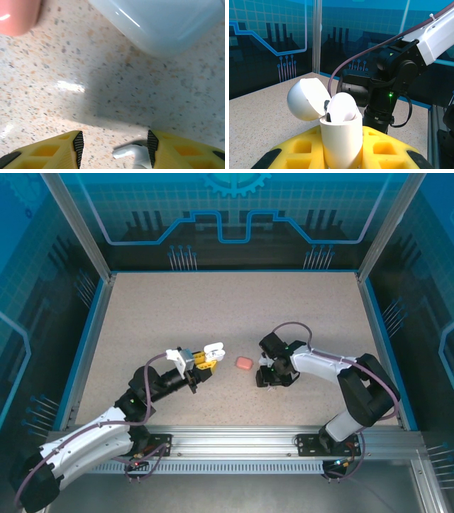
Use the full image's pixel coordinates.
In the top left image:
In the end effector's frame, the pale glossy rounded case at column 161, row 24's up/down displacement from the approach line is 70 millimetres up.
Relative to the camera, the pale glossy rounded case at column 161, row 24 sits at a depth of 51 millimetres.
